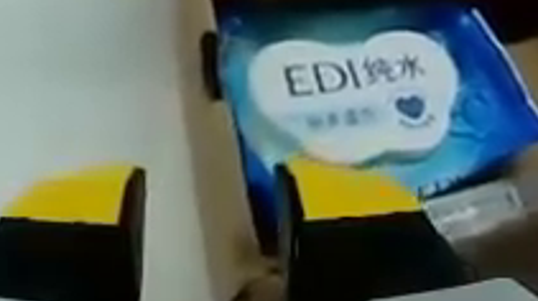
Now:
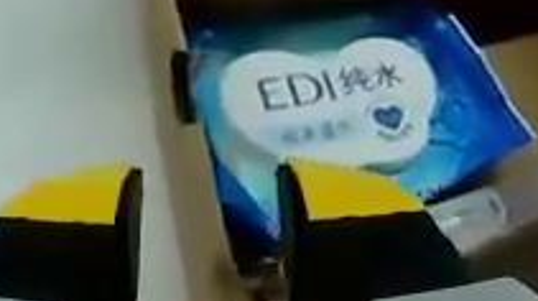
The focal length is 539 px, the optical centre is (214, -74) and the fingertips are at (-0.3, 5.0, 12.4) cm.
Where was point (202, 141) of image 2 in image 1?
[229, 123]
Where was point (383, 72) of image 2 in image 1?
[406, 63]
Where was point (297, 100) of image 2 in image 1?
[322, 87]
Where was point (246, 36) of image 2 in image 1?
[274, 25]
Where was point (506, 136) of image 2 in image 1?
[524, 130]
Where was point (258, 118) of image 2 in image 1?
[284, 103]
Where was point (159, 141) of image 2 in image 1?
[185, 124]
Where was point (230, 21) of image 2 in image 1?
[259, 9]
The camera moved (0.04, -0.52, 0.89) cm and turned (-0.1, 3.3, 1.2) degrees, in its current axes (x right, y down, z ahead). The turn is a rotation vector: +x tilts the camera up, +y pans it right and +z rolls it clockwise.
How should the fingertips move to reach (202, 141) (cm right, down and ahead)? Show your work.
Match in image 1: (229, 123)
Lens distortion: too large to triangulate
Estimated depth ≈ 15.6 cm
Right of the camera ≈ -0.4 cm
Down from the camera ≈ 6.6 cm
Offset = (right, down, depth) - fingertips = (-0.4, 6.6, 15.6) - (-0.3, 5.0, 12.4) = (-0.1, 1.6, 3.2) cm
Between the fingers? no
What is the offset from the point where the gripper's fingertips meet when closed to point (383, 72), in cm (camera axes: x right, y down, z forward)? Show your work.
Match in image 1: (406, 63)
Lens distortion: large, but it has little effect on this depth
Corrected for the turn = (406, 63) rotated by (0.1, -3.3, -1.2) degrees = (374, 56)
Disparity in y = 56 - 72 = -16 px
Pixels from centre = 56 - (-74) = 130 px
Depth = (focal length × move down - pixels from centre × move ahead) / disparity = (539 × (-0.52) - 130 × 0.89) / (-16) = (-280.28 - 115.7) / (-16) = -395.98 / (-16) = 24.7 cm
Right of the camera ≈ 8.3 cm
Down from the camera ≈ 7.2 cm
Offset = (right, down, depth) - fingertips = (8.3, 7.2, 24.7) - (-0.3, 5.0, 12.4) = (8.6, 2.2, 12.3) cm
Between the fingers? no
